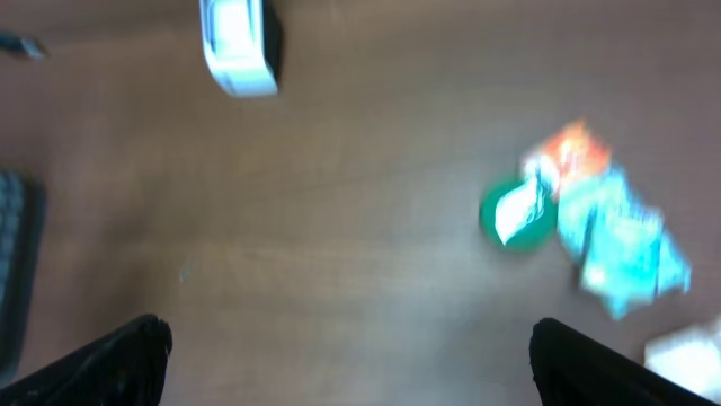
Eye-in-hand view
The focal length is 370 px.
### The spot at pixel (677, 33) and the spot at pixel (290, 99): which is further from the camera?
the spot at pixel (290, 99)

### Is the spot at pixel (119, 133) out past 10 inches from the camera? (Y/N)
Y

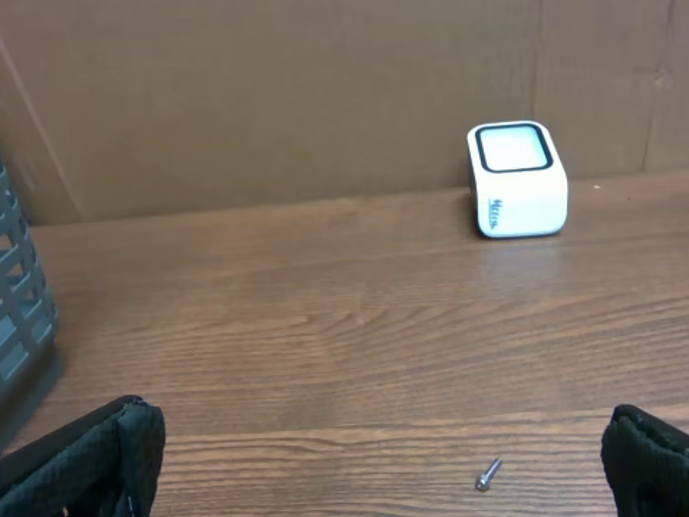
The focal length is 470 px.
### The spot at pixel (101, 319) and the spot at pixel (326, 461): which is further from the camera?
the spot at pixel (101, 319)

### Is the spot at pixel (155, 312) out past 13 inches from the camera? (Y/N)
Y

